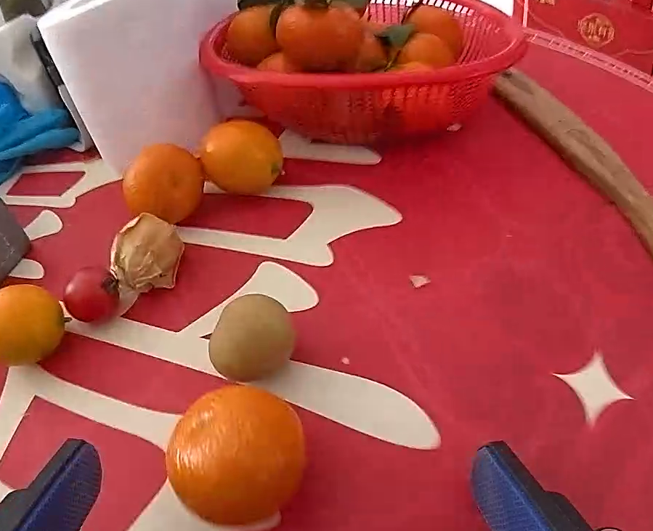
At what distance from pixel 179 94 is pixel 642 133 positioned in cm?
26.3

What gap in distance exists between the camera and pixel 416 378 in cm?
13.4

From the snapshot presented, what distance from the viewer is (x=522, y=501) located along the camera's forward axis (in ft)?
0.26

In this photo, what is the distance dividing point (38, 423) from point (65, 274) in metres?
0.07

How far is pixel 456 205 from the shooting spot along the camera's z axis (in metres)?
0.18

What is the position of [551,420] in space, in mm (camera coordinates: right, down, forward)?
(70, 45, 120)

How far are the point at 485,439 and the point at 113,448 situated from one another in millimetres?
118

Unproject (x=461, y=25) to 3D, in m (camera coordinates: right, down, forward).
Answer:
(0.083, -0.146, 0.235)

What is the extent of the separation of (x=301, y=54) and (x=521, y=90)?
130 mm

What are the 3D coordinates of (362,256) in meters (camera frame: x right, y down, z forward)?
(0.013, -0.004, 0.169)

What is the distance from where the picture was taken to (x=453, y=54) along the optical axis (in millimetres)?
220

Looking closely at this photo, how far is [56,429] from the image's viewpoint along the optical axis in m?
0.13

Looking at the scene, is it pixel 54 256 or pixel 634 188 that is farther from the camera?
pixel 54 256

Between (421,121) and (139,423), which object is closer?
(139,423)

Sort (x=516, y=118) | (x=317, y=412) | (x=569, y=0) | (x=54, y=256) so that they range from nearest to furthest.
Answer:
(x=317, y=412) < (x=54, y=256) < (x=516, y=118) < (x=569, y=0)

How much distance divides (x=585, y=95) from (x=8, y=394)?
35.5cm

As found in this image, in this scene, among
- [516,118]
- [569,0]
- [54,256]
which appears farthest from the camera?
[569,0]

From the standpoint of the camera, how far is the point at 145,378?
0.14 metres

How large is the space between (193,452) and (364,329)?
0.237ft

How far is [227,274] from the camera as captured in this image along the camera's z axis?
0.559ft

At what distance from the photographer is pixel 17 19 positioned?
0.21 metres

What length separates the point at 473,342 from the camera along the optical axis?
0.14 m

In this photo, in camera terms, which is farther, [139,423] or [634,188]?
[634,188]
